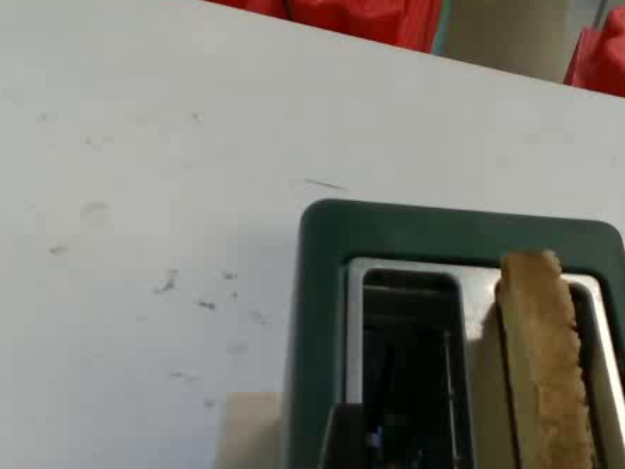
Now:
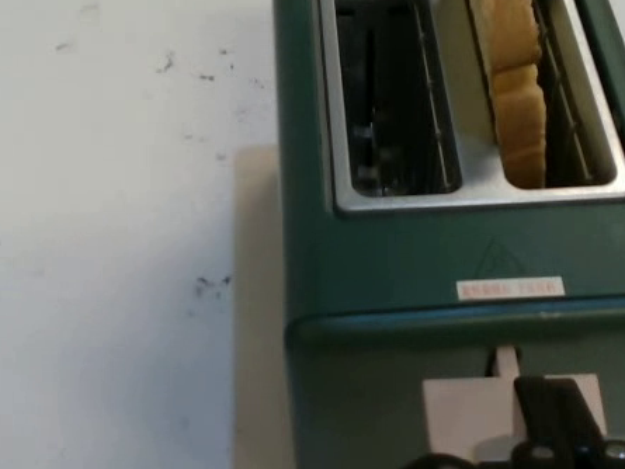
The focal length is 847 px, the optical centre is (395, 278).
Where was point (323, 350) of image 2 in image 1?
out of view
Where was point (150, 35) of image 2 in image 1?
[155, 247]
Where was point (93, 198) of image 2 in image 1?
[62, 439]
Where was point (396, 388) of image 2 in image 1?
out of view
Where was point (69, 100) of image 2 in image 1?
[56, 314]
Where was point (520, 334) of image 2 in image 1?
out of view
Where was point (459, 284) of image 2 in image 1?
out of view
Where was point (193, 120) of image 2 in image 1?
[185, 353]
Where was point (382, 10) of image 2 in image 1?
[409, 332]
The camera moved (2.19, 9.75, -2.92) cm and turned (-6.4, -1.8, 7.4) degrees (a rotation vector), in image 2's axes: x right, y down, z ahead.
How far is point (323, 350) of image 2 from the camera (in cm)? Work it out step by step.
In image 1: out of view, so can't triangulate
Estimated depth ≈ 24.2 cm
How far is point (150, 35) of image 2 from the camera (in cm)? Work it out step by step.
In image 1: (155, 247)
Lens distortion: small
With the camera's turn undone = (155, 247) rotated by (6.4, 1.8, -7.4) degrees = (173, 182)
Parallax in y = 182 − 35 = 147 px
Pixels from centre = 182 − 278 = -96 px
Depth = (focal length × move down − pixels from centre × move ahead) / parallax = (847 × 9.75 − (-96) × (-2.92)) / 147 = (8258.25 − 280.32) / 147 = 7977.93 / 147 = 54.3 cm
